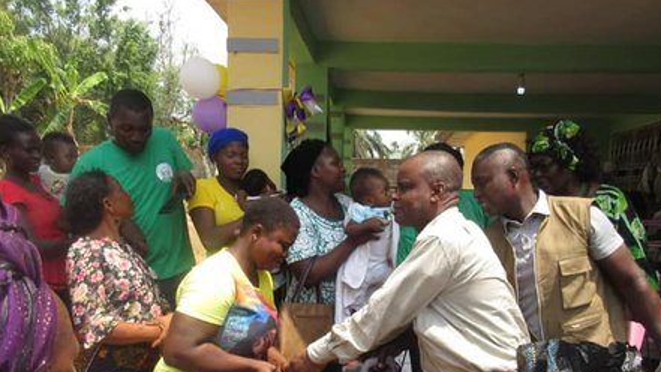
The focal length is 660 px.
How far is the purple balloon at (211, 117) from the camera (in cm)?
524.6
